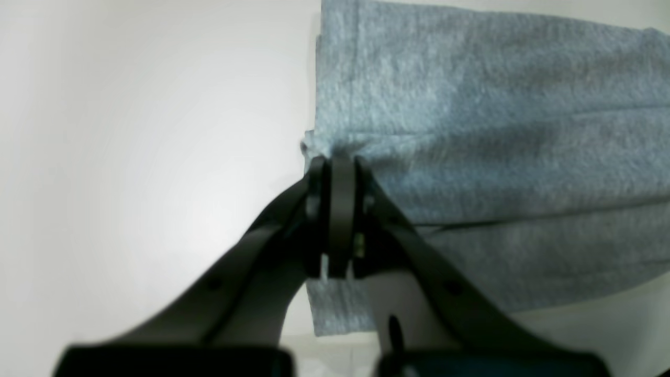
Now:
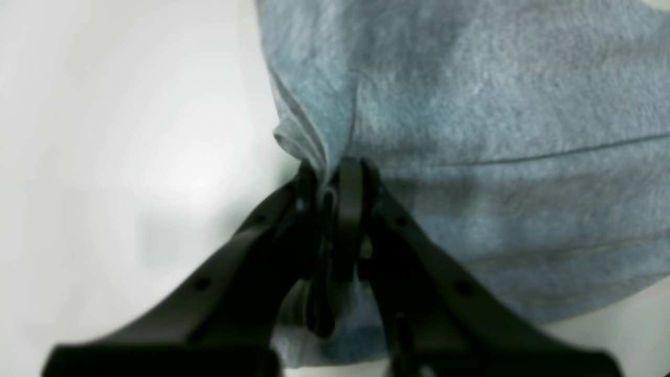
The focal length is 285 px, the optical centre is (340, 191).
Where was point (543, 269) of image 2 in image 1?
hidden
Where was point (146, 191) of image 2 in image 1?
[67, 170]
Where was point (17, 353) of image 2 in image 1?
out of view
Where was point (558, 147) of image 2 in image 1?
[393, 120]
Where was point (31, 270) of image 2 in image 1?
out of view
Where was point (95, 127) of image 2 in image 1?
[35, 122]
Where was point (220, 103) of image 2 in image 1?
[122, 101]
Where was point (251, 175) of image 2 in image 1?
[145, 156]
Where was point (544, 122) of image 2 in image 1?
[379, 99]
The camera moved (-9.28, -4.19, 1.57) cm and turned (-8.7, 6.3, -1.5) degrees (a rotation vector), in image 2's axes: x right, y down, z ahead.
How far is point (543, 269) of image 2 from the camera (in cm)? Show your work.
Same point in image 1: hidden, so can't triangulate
Depth by eye ≈ 15.2 cm
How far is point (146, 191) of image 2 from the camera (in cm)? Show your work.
Same point in image 1: (67, 170)
Lens distortion: small
Without the rotation = (67, 170) rotated by (8.7, -6.3, 1.5) degrees = (-8, 111)
Shift in x = -8 - 146 = -154 px
Pixels from centre = -8 - 340 = -348 px
Depth = (focal length · move right - pixels from centre · move ahead) / shift = (285 · (-9.28) - (-348) · 1.57) / (-154) = (-2644.8 - (-546.36)) / (-154) = -2098.44 / (-154) = 13.6 cm
